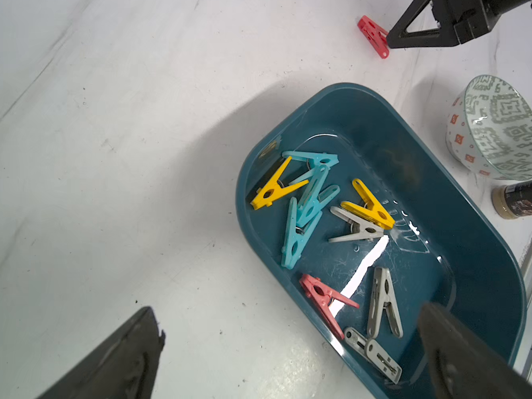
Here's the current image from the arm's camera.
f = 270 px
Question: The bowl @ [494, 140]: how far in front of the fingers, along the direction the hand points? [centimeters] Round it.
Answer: about 26 centimeters

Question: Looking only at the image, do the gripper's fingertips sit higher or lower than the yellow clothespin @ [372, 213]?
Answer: lower

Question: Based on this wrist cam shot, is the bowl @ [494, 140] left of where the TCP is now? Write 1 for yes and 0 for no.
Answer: 0

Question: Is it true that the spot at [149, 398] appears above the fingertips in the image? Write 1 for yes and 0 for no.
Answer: 0

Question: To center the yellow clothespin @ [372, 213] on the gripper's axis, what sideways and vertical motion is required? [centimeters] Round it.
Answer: 9 centimeters right; 7 centimeters down

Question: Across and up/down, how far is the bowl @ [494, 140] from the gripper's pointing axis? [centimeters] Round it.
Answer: 28 centimeters right; 4 centimeters down

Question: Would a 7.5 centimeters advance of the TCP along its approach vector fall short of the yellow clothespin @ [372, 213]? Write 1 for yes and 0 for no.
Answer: 1

